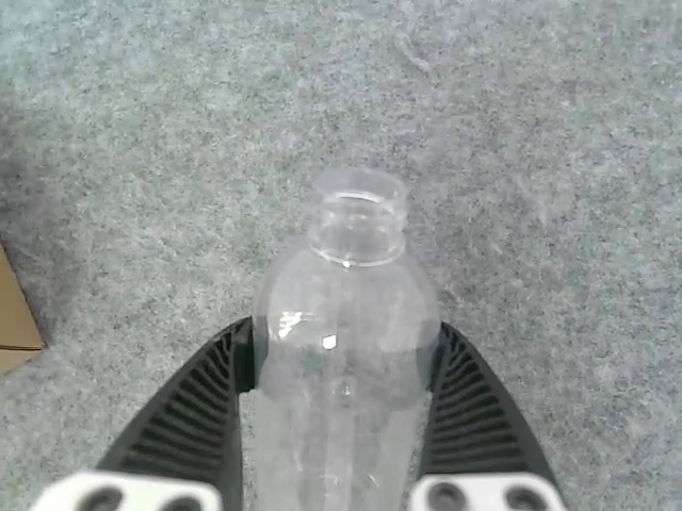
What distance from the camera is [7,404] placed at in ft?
0.704

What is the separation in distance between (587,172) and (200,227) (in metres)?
0.189

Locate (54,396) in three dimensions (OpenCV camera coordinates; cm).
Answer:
(-13.2, 6.3, 21.5)

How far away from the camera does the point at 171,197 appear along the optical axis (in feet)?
0.775

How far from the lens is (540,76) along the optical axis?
0.247 meters

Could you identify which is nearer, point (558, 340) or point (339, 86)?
point (558, 340)

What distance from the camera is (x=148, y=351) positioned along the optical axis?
0.717ft

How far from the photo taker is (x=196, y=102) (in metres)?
0.249

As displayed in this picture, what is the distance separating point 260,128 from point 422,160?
8.3 centimetres

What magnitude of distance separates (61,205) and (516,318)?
22.4 cm

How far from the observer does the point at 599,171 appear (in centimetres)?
23.3

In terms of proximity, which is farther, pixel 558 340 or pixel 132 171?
pixel 132 171

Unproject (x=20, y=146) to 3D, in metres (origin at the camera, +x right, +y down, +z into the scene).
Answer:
(-0.169, -0.056, 0.246)

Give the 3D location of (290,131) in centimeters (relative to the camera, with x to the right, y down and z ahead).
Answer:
(-3.1, -6.3, 24.3)

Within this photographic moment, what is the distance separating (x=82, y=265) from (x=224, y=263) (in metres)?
0.068

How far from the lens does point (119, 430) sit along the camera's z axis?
0.212 m

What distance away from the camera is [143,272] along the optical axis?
0.227m

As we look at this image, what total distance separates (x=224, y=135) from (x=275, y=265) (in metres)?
0.074

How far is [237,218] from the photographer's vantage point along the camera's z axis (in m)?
0.232

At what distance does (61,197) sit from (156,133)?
56 millimetres
